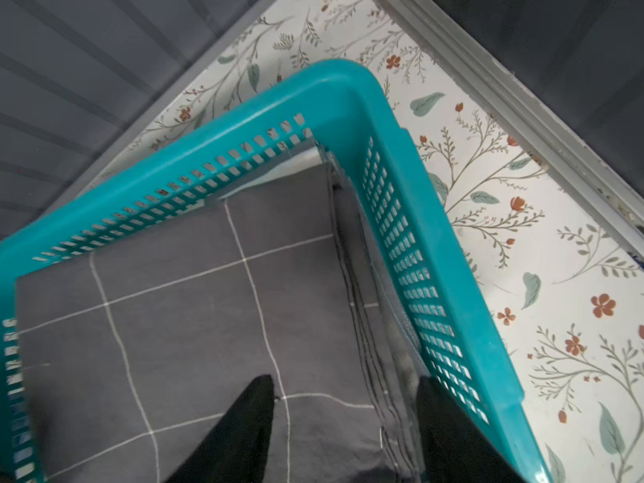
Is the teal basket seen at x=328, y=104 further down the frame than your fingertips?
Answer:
No.
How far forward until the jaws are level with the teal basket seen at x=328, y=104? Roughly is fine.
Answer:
About 0.13 m along the axis.
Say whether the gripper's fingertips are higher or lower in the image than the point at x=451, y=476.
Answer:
In the image, the gripper's fingertips appear higher than the point at x=451, y=476.
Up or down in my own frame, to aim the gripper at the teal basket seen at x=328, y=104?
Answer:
It's up in the gripper's frame.
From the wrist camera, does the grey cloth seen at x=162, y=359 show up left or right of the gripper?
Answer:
My answer: left.
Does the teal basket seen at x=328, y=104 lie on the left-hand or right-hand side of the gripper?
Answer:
Left, no doubt.
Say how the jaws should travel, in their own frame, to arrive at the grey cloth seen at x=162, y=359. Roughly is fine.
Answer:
It's 0.12 m left, 0.06 m down and 0.06 m forward in the gripper's frame.
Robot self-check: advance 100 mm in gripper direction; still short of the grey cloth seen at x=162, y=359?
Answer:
No.
